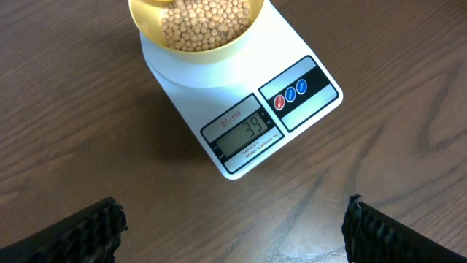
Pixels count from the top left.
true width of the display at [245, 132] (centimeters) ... 2
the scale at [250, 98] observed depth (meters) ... 0.24
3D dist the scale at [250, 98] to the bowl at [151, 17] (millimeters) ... 119
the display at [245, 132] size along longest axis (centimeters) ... 5
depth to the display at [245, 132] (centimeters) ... 24
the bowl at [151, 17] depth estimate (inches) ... 8
